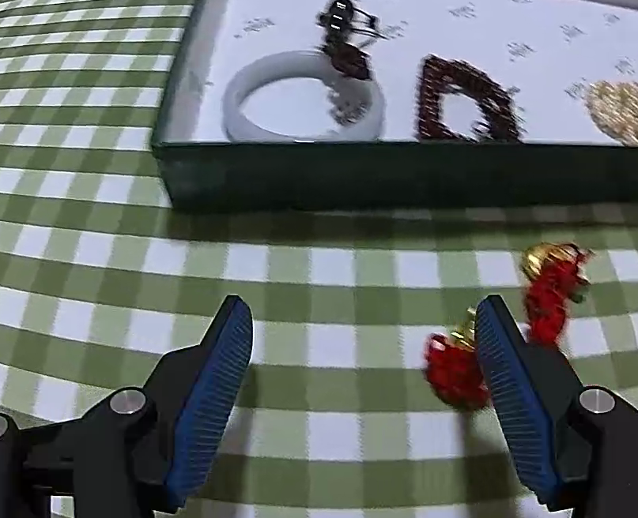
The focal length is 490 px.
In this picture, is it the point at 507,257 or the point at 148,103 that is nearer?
the point at 507,257

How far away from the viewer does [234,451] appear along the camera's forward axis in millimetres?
129

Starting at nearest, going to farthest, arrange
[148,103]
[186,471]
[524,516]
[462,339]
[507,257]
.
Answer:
[186,471] → [524,516] → [462,339] → [507,257] → [148,103]

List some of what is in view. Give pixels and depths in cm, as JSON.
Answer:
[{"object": "red charm", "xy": [546, 299], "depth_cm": 14.6}]

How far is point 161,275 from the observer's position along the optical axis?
160 millimetres

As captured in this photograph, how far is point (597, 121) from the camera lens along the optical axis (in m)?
0.206

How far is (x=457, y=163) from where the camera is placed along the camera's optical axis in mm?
154

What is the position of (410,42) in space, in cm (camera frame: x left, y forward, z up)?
(-4.8, 23.9, 11.5)

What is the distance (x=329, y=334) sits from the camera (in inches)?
5.92

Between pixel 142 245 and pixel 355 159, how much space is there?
81 millimetres

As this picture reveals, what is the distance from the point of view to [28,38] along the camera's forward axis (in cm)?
24.6

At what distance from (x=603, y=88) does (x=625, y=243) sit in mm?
95

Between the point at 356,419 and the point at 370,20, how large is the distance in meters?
0.210

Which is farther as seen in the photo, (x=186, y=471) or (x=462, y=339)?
(x=462, y=339)

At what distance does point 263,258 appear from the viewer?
0.165 m

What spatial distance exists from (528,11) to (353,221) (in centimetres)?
21.4

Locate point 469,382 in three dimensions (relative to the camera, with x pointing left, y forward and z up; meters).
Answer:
(-0.042, 0.133, -0.036)

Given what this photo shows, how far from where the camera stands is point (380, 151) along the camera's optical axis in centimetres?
14.8
